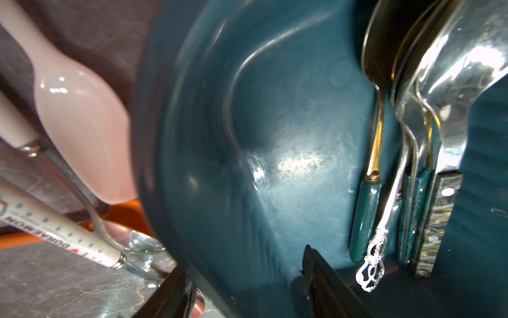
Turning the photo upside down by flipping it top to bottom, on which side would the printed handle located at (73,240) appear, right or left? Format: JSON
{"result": "left"}

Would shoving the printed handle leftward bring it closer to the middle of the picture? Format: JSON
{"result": "no"}

